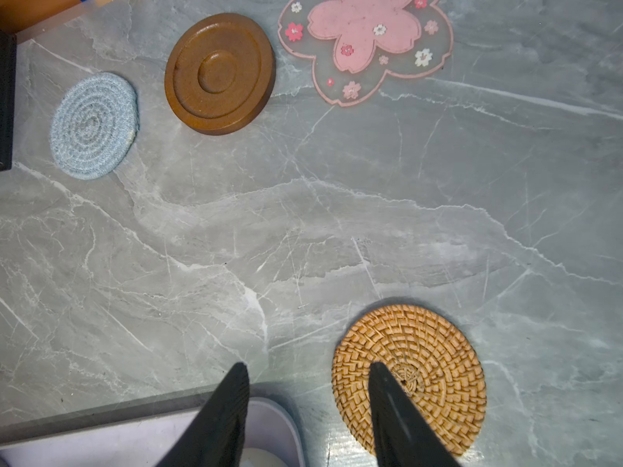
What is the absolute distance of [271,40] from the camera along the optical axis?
24.7 cm

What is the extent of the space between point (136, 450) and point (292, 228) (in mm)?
227

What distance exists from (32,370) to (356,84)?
406 millimetres

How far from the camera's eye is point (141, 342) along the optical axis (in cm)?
24.2

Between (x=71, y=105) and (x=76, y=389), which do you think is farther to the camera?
(x=71, y=105)

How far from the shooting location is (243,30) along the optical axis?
242 mm

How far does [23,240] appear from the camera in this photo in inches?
10.93

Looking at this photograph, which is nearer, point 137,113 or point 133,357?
point 133,357

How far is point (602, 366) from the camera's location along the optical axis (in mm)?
183

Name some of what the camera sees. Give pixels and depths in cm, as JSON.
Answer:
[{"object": "rattan coaster", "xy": [428, 364], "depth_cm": 19.7}]

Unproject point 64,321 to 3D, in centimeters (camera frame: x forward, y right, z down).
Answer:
(25.9, -24.5, 8.2)

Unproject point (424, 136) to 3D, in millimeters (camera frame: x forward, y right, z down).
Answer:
(215, 93, -75)

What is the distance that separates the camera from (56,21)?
30.6 cm

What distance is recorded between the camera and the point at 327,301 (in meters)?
0.218

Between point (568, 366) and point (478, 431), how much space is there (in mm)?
75

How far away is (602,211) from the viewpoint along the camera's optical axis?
0.623 ft

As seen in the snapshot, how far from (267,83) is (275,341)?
0.694ft
